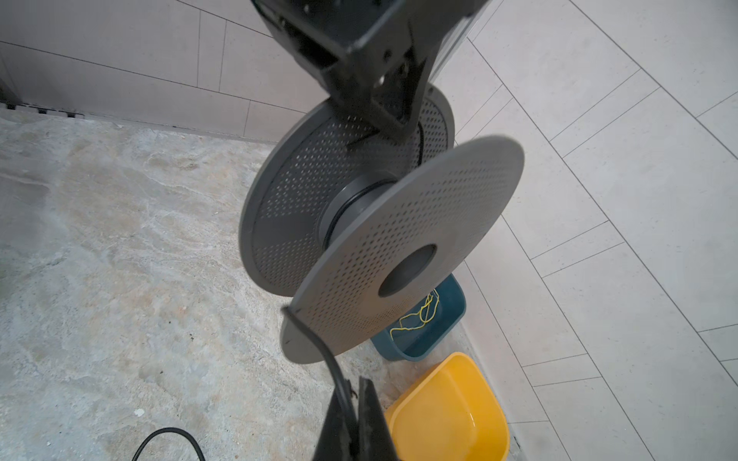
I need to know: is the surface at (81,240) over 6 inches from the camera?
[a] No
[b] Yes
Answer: [b]
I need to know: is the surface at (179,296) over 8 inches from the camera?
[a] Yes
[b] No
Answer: [a]
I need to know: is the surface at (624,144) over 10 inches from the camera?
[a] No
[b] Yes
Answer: [b]
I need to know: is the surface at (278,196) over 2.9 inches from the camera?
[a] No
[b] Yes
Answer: [b]
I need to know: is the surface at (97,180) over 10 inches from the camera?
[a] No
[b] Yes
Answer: [b]
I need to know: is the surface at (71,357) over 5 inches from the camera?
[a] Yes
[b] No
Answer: [a]
